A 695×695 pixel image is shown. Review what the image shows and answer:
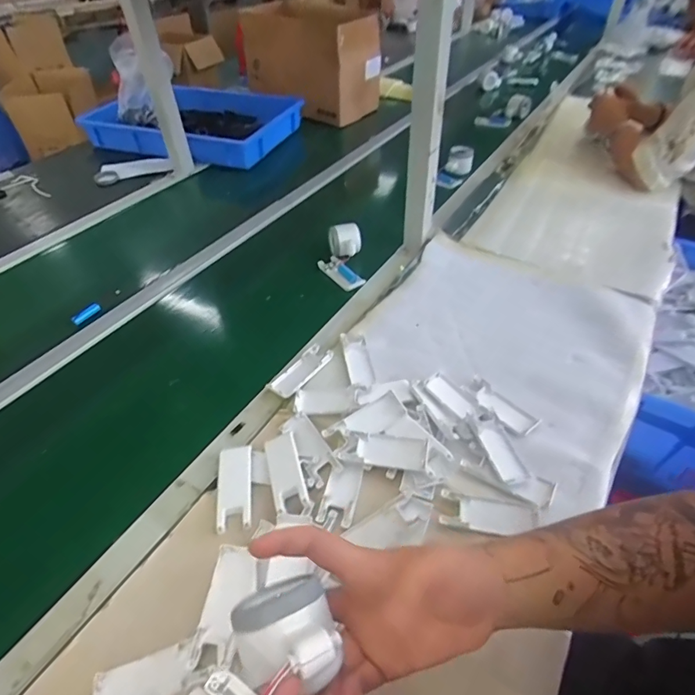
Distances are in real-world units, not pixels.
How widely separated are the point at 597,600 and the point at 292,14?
1609 mm

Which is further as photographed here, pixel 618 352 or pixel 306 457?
pixel 618 352

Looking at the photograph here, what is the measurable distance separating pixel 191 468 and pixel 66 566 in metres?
0.254

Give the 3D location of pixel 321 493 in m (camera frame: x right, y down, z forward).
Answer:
(-0.030, 0.171, 0.519)

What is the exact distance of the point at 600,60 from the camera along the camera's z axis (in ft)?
6.851

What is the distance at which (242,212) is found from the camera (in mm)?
1260

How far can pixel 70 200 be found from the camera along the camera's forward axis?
5.812 feet

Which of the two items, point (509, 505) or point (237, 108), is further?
point (237, 108)

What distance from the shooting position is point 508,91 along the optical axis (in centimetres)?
169.1

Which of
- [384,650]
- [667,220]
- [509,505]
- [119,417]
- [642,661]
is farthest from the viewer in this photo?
[667,220]

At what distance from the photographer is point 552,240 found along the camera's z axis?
94.3 centimetres

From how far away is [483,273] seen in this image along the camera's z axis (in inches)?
31.59

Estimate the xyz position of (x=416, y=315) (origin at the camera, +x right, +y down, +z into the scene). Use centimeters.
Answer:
(11.4, -5.3, 73.5)

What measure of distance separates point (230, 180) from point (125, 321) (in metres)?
0.689

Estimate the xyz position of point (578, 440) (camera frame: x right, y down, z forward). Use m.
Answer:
(0.294, 0.119, 0.565)

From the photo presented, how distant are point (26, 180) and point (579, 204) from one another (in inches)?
53.27

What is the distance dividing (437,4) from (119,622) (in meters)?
0.833

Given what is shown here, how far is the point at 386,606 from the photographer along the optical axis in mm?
296

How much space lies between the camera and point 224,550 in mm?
453

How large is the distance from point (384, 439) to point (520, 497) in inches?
6.56

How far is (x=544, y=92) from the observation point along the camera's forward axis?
5.337 feet

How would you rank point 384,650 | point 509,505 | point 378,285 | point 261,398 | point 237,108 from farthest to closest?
point 237,108 > point 378,285 > point 261,398 > point 509,505 > point 384,650

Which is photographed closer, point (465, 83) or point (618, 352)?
point (618, 352)
